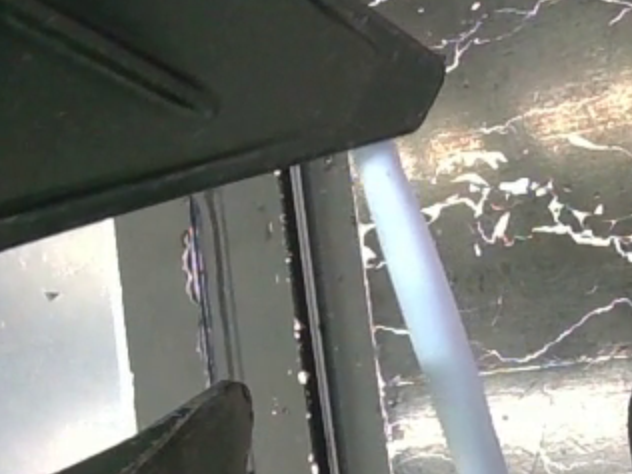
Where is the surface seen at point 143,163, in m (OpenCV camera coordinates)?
(-0.023, -0.010, 0.111)

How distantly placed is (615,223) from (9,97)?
0.29 meters

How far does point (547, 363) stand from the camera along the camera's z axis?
1.164 feet

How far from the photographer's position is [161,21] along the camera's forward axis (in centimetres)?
10.9

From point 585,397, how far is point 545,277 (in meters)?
0.06

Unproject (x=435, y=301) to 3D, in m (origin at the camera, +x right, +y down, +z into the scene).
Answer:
(0.020, 0.011, 0.131)

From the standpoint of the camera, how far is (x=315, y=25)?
115 mm

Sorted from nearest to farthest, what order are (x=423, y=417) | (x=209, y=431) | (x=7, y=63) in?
(x=7, y=63) → (x=209, y=431) → (x=423, y=417)

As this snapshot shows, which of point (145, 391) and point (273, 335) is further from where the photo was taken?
point (145, 391)

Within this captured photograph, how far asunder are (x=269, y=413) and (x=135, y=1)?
0.35m

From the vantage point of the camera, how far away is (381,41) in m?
0.12

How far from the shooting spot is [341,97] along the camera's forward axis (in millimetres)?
118

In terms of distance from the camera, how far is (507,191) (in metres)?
0.37

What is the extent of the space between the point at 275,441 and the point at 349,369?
2.35 inches

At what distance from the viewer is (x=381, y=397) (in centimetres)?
40.2

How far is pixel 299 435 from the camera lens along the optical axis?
0.42m

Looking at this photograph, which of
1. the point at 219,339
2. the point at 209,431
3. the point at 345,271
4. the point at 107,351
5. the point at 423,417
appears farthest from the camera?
the point at 107,351

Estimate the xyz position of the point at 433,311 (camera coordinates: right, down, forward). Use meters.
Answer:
(0.020, 0.013, 0.131)

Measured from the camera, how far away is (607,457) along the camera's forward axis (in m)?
0.34

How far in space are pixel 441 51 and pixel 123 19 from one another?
0.31 meters

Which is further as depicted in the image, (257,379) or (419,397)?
(257,379)

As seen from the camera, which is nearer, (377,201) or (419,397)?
(377,201)

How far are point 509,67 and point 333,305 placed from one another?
0.500 ft
